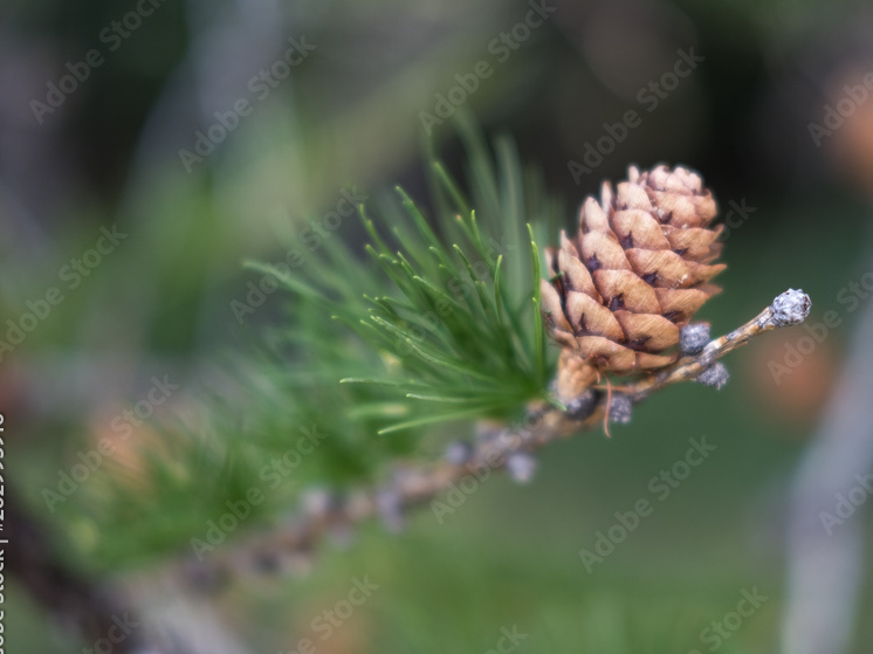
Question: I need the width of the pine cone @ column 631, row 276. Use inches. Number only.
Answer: 0.7

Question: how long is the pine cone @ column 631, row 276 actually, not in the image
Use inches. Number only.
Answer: 1.1

